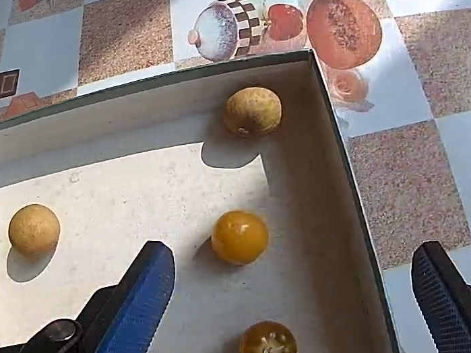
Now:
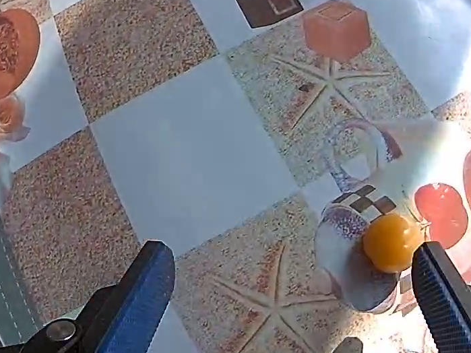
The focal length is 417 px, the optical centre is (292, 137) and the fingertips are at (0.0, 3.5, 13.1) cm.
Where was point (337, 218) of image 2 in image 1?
out of view
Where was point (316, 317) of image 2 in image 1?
out of view
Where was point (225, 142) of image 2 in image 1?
out of view
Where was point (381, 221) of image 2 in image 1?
out of view
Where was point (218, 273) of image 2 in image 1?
out of view
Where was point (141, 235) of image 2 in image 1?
[469, 215]
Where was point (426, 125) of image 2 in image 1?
out of view
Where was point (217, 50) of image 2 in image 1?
out of view
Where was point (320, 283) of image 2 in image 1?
out of view
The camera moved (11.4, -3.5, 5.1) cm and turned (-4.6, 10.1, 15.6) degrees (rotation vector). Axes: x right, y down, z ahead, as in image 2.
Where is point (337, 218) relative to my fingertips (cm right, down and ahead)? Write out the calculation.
Match in image 1: out of view, so can't triangulate
Estimated depth ≈ 15.3 cm
Right of the camera = (x - centre x) · depth / focal length = (337 - 292) · 15.3 / 417 = 1.7 cm
Down from the camera = (y - centre y) · depth / focal length = (218 - 137) · 15.3 / 417 = 3.0 cm
From the fingertips = (right, down, depth) - fingertips = (1.7, 3.0, 15.3) - (0.0, 3.5, 13.1) = (1.7, -0.5, 2.2) cm
Is that point where the fingertips would close? no
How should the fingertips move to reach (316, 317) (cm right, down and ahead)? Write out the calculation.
Match in image 1: out of view, so can't triangulate
Estimated depth ≈ 14.2 cm
Right of the camera ≈ 0.9 cm
Down from the camera ≈ 6.6 cm
From the fingertips = (right, down, depth) - fingertips = (0.9, 6.6, 14.2) - (0.0, 3.5, 13.1) = (0.9, 3.1, 1.1) cm
Is that point where the fingertips would close? no
